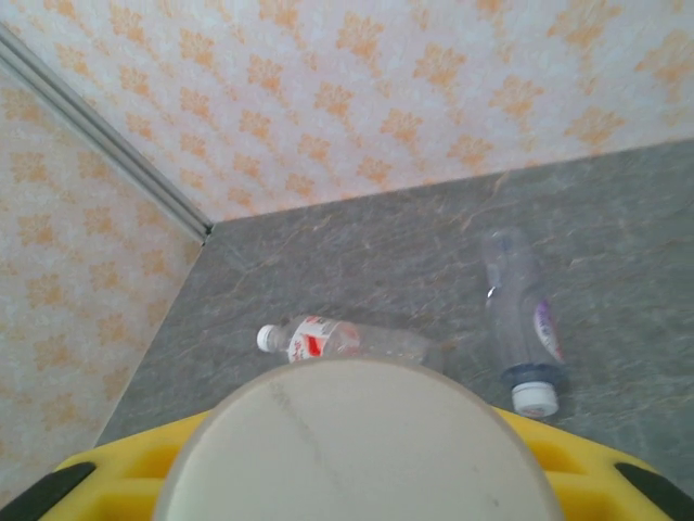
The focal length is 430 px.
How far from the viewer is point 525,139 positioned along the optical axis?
20.17 inches

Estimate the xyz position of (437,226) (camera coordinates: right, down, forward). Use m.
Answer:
(0.112, -0.040, 0.550)

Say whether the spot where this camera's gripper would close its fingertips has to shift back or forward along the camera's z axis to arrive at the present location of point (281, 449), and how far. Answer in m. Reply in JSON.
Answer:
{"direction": "back", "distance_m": 0.040}

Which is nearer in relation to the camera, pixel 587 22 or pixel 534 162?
pixel 587 22

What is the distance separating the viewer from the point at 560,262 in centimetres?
43.5

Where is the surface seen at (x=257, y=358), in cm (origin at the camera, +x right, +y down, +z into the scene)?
(-12.4, 13.5, 56.2)

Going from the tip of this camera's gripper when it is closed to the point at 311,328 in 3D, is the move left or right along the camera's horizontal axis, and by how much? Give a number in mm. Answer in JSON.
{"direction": "left", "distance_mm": 43}

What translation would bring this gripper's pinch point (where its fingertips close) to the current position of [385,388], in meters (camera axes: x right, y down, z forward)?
(0.004, -0.017, -0.034)

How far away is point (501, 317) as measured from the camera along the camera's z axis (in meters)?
0.376

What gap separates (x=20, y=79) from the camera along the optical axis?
63.4 cm

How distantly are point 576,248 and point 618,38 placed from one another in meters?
0.202

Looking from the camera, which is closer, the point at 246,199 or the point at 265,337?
the point at 265,337

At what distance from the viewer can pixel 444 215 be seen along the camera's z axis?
55.4 centimetres

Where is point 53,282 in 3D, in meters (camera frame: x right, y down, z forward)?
(-0.467, 0.040, 0.659)

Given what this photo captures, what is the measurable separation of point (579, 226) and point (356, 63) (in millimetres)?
311

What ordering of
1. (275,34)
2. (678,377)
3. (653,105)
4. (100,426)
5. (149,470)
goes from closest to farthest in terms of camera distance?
(149,470)
(678,377)
(653,105)
(275,34)
(100,426)

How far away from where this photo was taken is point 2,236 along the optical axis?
1.992 feet

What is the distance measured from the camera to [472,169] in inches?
22.58

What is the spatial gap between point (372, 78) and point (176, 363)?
492mm

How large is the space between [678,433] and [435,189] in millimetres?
383

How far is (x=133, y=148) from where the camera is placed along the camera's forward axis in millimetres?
750

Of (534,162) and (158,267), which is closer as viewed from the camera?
(534,162)

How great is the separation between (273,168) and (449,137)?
29.3 centimetres

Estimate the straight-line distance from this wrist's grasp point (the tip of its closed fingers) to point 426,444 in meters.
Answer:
0.043

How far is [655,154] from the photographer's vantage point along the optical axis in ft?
1.501

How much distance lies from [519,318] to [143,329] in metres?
0.675

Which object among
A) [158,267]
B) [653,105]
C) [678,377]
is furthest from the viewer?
[158,267]
